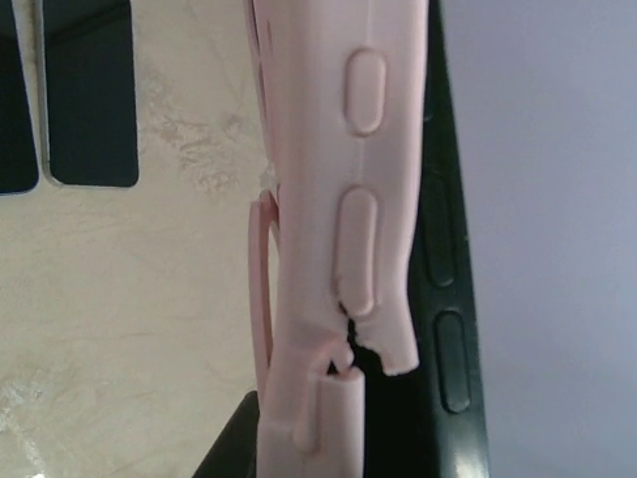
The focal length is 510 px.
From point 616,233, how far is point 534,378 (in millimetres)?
217

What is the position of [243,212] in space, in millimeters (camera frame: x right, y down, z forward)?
(-71, -25, 480)

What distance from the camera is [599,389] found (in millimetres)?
664

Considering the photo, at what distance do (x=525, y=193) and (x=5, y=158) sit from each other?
1.937 feet

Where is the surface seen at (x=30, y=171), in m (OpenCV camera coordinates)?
(-0.174, -0.041, 0.296)

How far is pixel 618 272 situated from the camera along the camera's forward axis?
0.633m

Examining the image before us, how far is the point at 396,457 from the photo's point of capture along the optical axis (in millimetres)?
56

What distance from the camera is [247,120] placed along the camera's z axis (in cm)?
49.3

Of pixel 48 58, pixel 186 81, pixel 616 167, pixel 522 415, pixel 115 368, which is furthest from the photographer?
pixel 522 415

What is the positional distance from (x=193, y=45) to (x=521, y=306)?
0.524 metres

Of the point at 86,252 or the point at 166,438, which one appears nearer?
the point at 86,252

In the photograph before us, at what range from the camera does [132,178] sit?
362 mm

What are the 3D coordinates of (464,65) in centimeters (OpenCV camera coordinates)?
(19.2, -22.9, 68.3)

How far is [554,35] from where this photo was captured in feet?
2.068

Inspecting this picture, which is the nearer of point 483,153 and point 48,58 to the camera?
point 48,58

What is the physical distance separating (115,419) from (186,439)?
7.4cm

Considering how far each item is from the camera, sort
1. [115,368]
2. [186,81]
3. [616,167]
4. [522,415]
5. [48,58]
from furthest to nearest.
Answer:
[522,415] → [616,167] → [186,81] → [115,368] → [48,58]

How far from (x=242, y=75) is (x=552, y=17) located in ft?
1.305

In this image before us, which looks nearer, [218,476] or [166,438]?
[218,476]

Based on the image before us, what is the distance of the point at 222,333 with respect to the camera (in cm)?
44.5

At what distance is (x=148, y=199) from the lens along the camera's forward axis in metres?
0.383

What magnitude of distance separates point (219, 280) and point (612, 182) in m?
0.482

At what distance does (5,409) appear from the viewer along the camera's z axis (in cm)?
28.3
